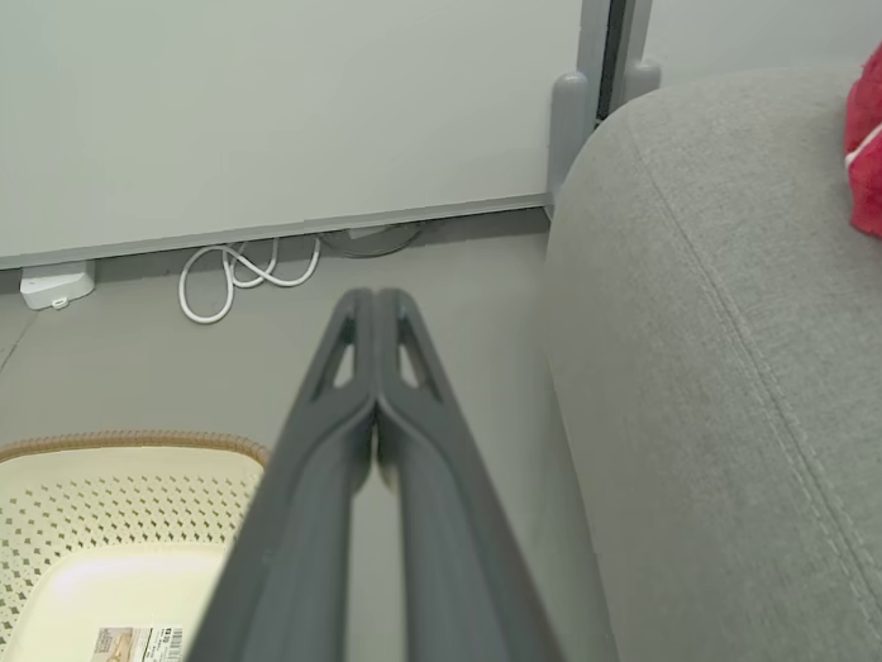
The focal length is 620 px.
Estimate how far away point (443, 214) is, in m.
0.793
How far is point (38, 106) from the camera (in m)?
0.679
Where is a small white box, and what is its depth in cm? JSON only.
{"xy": [56, 284], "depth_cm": 84.0}
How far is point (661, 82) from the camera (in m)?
0.688
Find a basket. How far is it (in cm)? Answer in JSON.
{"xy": [38, 625], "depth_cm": 51.9}
